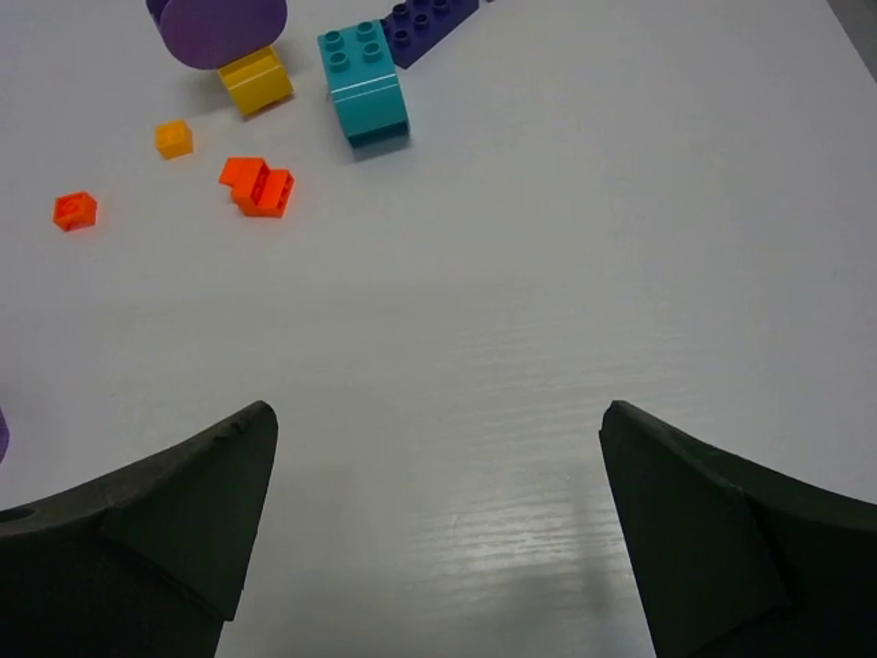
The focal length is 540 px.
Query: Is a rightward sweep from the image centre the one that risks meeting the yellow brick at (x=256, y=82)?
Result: no
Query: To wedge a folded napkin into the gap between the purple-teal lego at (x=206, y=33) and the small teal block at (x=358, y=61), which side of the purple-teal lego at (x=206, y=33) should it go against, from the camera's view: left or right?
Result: right
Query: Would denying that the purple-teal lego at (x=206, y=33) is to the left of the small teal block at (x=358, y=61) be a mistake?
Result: yes
